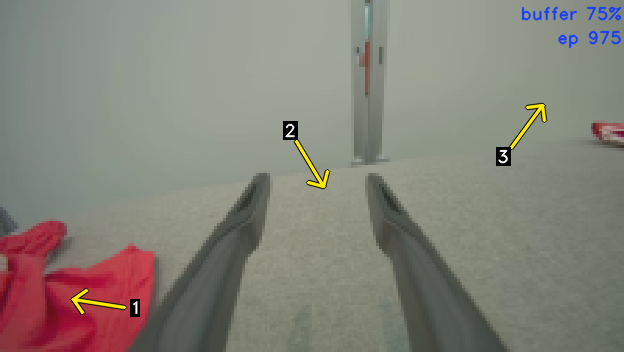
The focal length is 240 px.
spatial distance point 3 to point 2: 73.0 cm
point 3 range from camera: 61.8 cm
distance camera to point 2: 27.2 cm
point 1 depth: 13.5 cm
